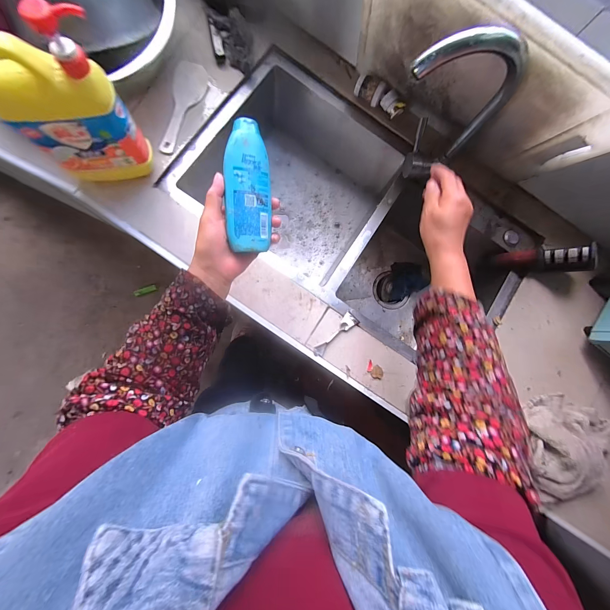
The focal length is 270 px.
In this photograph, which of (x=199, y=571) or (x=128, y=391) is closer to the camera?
(x=199, y=571)

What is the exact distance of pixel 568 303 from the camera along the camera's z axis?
1.939ft

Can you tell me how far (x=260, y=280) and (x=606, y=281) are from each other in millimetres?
757

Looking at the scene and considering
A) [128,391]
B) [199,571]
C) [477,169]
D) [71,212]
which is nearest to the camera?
[199,571]

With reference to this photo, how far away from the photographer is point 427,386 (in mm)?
340

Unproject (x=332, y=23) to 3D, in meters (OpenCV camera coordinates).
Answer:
(0.055, -0.569, 0.539)

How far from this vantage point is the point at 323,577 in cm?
15.9

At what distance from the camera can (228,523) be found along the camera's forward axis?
150 mm

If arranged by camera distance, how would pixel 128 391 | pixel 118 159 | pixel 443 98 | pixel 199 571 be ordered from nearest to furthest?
1. pixel 199 571
2. pixel 128 391
3. pixel 118 159
4. pixel 443 98

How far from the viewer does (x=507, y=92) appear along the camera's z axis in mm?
372

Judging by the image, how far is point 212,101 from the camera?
53.7 cm

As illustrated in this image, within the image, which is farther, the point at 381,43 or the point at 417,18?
the point at 381,43

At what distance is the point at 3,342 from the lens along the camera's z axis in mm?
1208

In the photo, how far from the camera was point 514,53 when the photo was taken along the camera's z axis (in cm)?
32.9

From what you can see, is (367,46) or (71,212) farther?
(71,212)

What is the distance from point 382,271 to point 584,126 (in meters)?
0.453

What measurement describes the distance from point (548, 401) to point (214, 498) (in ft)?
2.185

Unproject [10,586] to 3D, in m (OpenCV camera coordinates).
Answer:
(-0.136, 0.130, 0.123)

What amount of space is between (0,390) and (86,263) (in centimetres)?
68.5

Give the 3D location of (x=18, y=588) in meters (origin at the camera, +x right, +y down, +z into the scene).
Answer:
(-0.134, 0.132, 0.124)

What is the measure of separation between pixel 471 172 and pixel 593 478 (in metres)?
0.635

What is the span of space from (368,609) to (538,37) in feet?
1.817

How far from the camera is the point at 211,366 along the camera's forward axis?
1.193 metres
